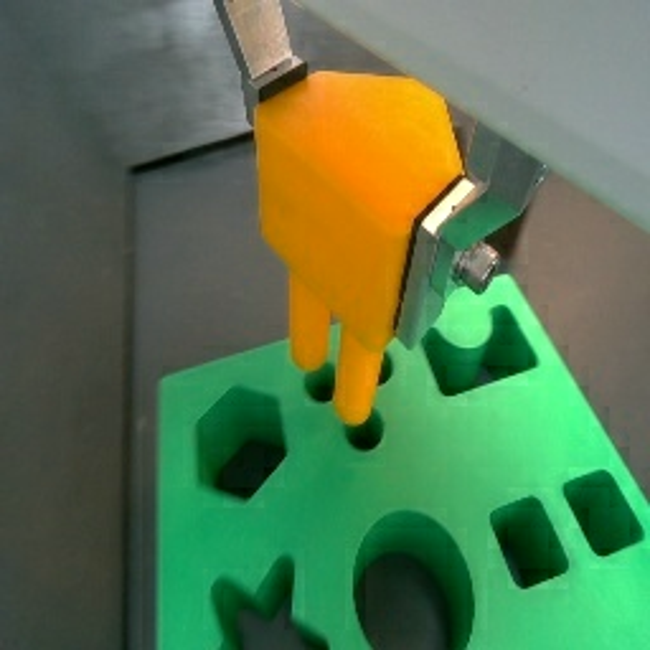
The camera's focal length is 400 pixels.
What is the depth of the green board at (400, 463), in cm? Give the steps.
True span: about 23.6 cm
Opposite edges: (161, 463), (620, 463)
Span in the image = 620 - 161 = 459 px
Distance = focal length * true span / span in the image = 400 * 23.6 / 459 = 20.6 cm
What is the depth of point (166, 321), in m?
0.327
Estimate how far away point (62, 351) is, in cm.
26.3
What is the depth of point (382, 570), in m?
0.223
